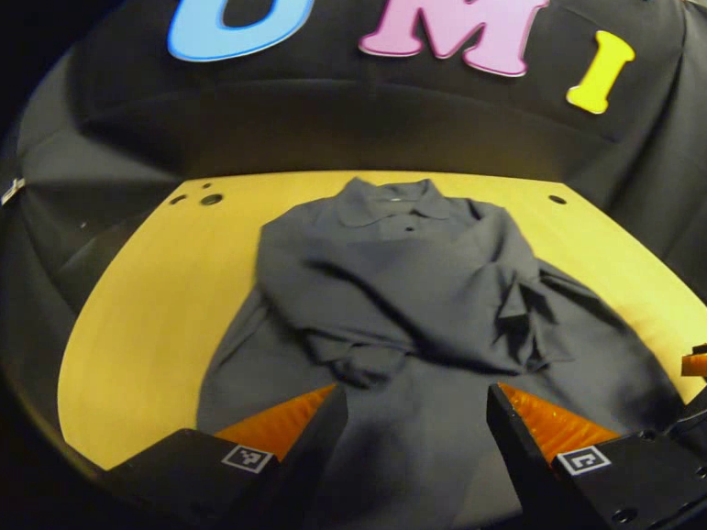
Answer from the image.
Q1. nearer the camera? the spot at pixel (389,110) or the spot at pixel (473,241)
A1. the spot at pixel (473,241)

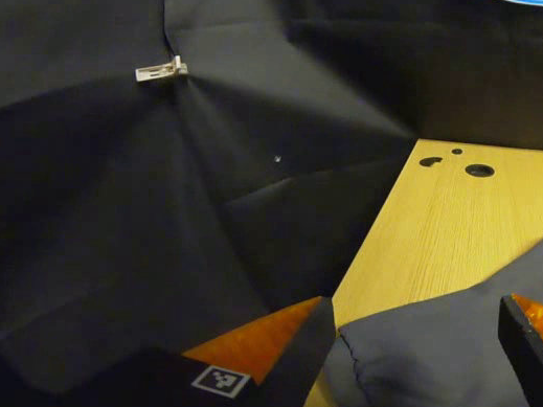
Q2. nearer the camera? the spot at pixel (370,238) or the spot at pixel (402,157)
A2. the spot at pixel (370,238)

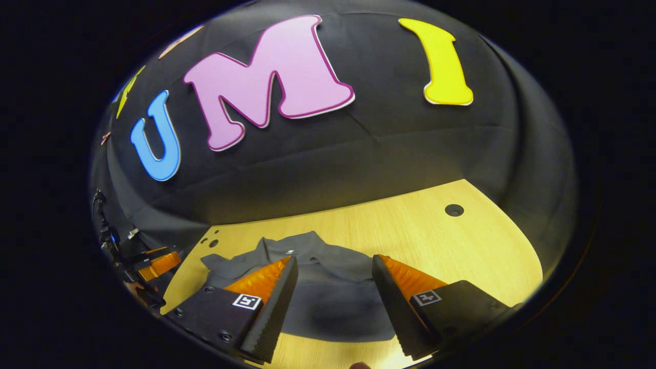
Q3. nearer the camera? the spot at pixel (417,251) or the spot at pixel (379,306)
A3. the spot at pixel (379,306)

